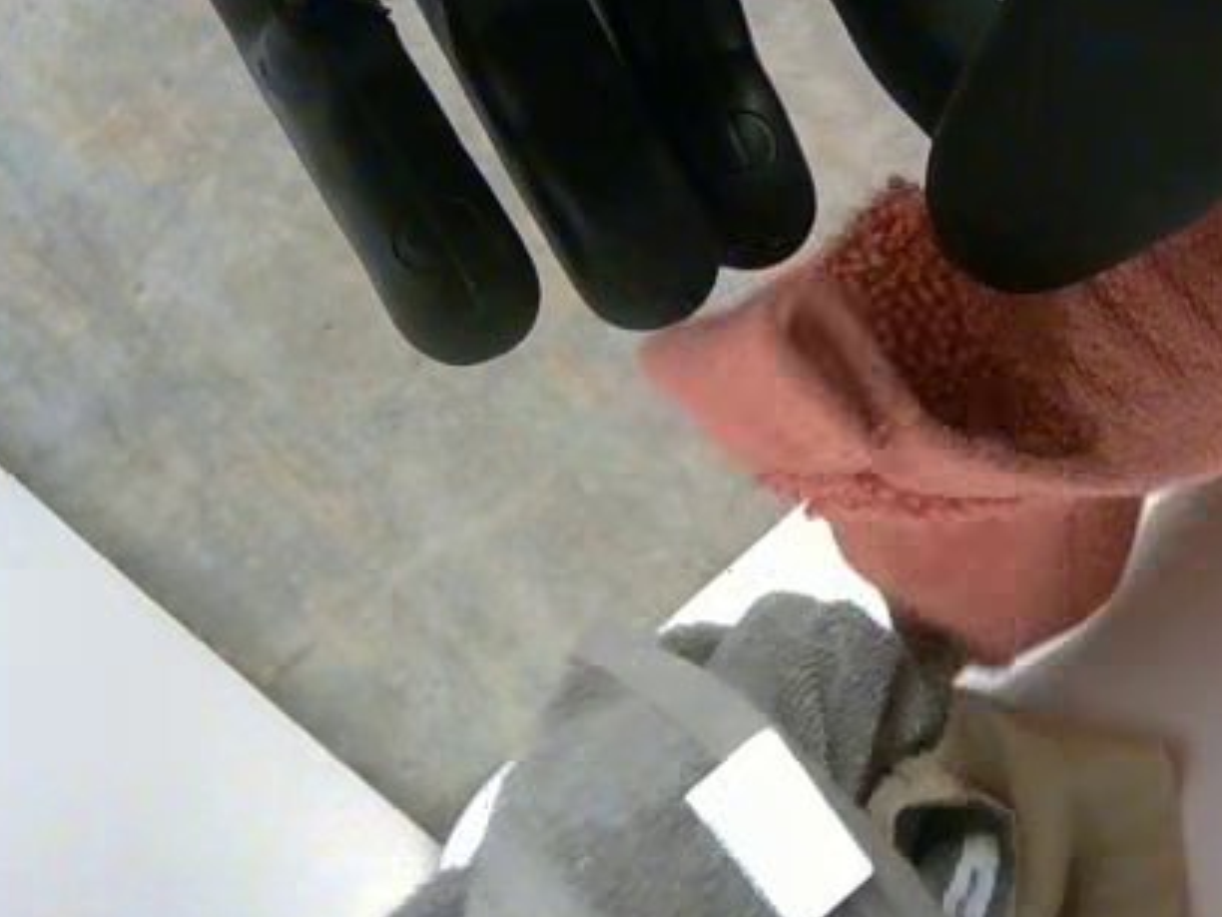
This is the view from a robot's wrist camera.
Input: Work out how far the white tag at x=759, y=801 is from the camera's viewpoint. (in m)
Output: 0.307
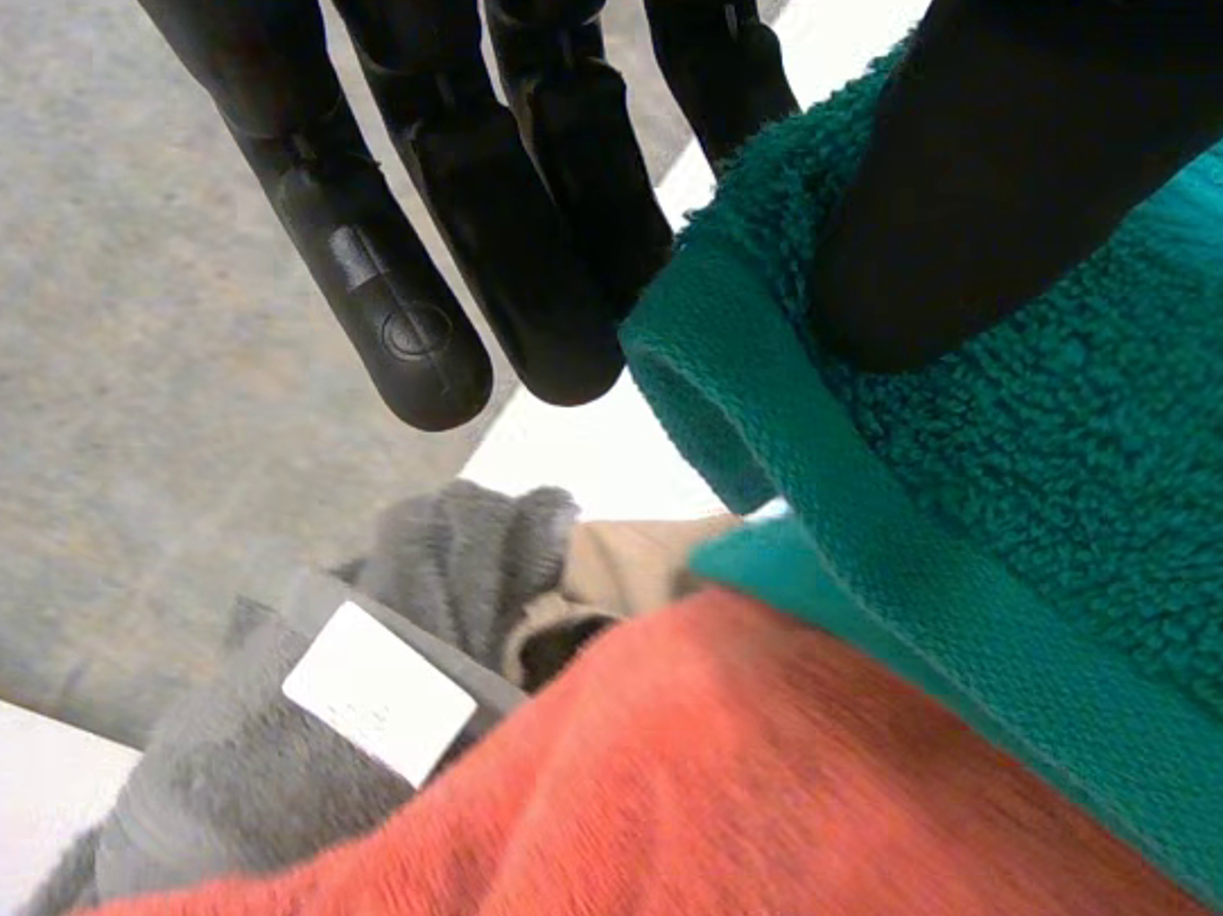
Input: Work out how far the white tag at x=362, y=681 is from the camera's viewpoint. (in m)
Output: 0.234
